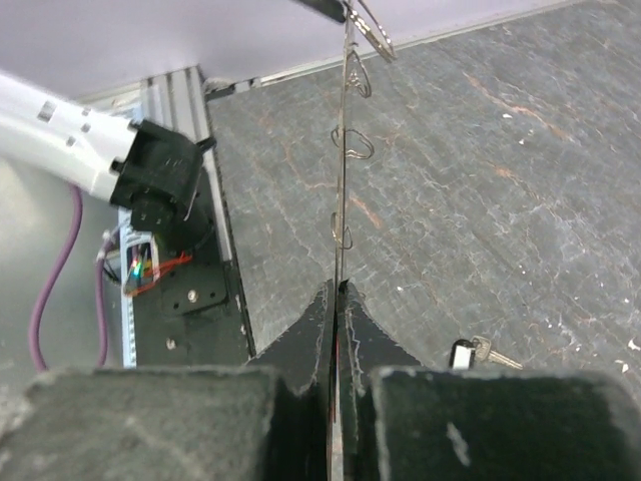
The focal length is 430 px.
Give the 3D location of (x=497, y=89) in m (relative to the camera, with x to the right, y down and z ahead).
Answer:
(0.243, -0.207, 0.582)

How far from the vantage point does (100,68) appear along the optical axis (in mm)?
655

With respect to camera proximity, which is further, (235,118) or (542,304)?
(235,118)

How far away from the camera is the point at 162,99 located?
0.651 meters

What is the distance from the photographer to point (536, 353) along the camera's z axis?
0.402 meters

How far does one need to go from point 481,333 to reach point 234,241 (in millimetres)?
288

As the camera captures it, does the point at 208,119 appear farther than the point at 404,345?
Yes

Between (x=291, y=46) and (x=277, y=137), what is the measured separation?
0.207 m

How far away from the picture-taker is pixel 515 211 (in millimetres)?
482

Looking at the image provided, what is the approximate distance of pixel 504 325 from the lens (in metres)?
0.419

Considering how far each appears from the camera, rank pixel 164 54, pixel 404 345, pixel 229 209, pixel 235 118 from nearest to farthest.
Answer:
pixel 404 345, pixel 229 209, pixel 235 118, pixel 164 54

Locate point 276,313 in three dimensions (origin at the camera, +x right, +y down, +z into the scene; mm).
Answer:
(-45, 76, 457)

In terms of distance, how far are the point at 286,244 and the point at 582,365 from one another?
0.323 m

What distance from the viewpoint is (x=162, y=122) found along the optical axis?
62.6 cm

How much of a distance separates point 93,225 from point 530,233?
51.7 cm

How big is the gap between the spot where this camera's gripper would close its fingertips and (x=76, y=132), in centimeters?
32.0

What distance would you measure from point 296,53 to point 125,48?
0.835ft

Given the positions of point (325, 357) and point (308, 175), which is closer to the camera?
point (325, 357)

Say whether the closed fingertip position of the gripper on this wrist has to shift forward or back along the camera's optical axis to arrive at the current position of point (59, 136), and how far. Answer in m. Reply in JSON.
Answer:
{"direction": "forward", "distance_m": 0.212}

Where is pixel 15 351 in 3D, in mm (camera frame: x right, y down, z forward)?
(-322, 117, 471)

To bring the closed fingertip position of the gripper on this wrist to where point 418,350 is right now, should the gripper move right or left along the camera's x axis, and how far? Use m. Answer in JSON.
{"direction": "right", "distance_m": 0.090}

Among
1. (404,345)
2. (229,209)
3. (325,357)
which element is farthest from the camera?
(229,209)

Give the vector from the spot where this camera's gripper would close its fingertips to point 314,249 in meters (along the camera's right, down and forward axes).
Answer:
(-0.011, -0.008, 0.341)

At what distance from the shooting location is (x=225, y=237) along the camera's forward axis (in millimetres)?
510

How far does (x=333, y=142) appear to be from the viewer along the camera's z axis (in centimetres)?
56.9

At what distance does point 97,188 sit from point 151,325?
0.155m

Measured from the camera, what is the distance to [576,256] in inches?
17.55
